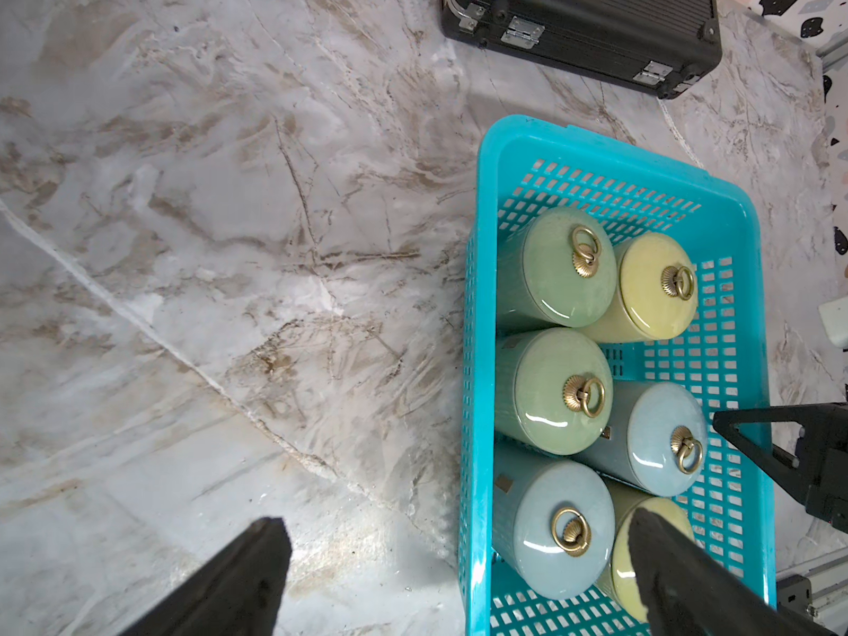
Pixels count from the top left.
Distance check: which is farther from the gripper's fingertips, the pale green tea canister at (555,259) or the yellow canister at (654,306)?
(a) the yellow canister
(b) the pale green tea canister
(a) the yellow canister

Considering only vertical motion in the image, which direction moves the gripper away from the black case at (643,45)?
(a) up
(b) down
(b) down

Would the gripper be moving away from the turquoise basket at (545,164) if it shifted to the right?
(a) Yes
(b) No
(b) No

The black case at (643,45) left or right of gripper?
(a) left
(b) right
(b) right

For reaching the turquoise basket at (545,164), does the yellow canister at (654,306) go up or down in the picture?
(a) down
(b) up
(b) up

